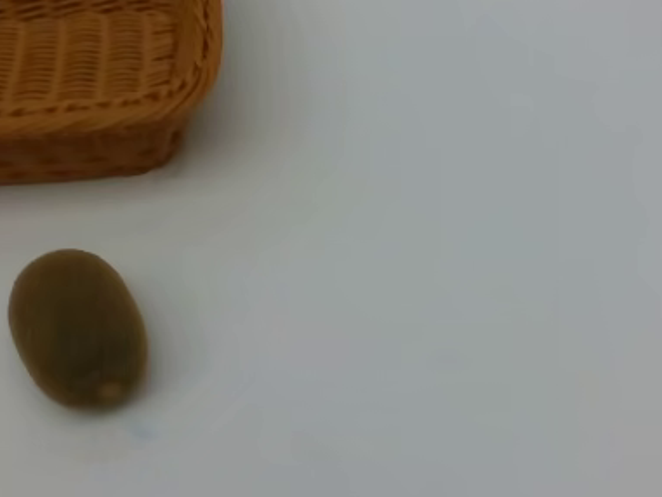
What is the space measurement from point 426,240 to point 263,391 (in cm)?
11.7

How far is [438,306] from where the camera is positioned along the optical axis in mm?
480

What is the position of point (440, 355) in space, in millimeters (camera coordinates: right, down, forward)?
(48, 47, 460)

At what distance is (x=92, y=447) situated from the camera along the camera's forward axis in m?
0.43

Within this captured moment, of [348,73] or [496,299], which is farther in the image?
[348,73]

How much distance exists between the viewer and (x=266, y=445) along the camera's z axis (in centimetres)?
43.0

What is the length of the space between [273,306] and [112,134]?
0.395 feet

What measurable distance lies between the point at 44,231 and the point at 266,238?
11.4 cm

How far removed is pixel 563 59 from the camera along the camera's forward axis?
2.001 ft

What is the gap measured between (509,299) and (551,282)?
0.02 meters

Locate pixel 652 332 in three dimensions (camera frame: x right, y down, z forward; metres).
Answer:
(0.139, 0.036, 0.464)

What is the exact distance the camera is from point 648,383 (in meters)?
0.45

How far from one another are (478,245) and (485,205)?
1.13 inches

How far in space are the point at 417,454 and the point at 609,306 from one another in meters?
0.12

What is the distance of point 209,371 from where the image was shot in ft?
1.51

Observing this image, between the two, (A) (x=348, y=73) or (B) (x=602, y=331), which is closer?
(B) (x=602, y=331)

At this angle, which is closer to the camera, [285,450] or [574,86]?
[285,450]

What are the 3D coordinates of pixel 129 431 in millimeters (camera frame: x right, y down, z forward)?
(-85, 77, 439)

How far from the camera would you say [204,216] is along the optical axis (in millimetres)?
531

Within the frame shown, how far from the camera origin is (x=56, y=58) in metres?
0.63

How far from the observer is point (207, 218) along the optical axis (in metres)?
0.53
